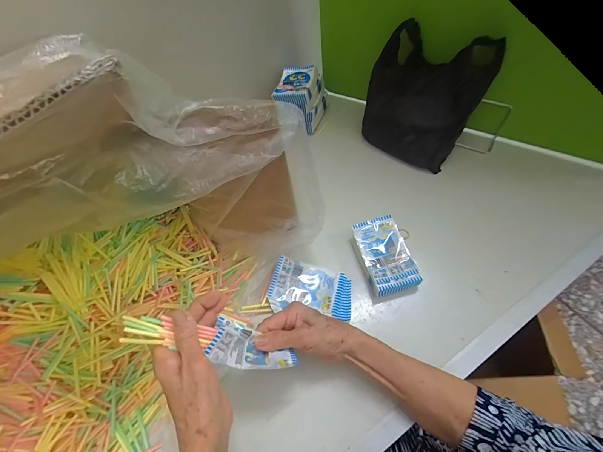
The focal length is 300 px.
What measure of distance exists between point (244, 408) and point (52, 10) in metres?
0.810

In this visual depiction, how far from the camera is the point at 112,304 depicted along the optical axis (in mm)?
423

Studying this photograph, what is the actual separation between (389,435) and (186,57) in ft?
2.633

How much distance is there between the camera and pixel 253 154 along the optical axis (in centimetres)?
29.8

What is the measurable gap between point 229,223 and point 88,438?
0.311 meters

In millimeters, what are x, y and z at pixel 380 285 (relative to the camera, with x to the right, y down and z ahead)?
(112, 84, 421)

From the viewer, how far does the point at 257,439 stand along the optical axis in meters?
0.364

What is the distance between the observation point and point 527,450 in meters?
0.274

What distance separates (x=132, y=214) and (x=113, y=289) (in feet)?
0.676

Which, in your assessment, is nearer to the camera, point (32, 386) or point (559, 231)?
point (32, 386)

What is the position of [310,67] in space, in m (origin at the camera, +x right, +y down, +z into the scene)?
(0.018, -0.323, 0.604)

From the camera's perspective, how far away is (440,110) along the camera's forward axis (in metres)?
0.516

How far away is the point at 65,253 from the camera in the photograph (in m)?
0.414

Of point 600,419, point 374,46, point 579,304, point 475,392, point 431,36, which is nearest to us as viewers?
point 475,392

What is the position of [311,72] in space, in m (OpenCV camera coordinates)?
(0.021, -0.311, 0.600)

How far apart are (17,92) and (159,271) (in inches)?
12.85

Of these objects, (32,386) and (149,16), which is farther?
(149,16)

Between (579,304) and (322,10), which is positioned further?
(579,304)

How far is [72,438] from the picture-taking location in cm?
35.4

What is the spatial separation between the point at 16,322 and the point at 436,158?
27.52 inches

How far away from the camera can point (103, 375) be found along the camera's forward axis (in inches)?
15.45

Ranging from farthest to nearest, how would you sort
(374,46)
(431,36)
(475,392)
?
1. (374,46)
2. (431,36)
3. (475,392)

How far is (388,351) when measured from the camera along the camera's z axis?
0.349 meters
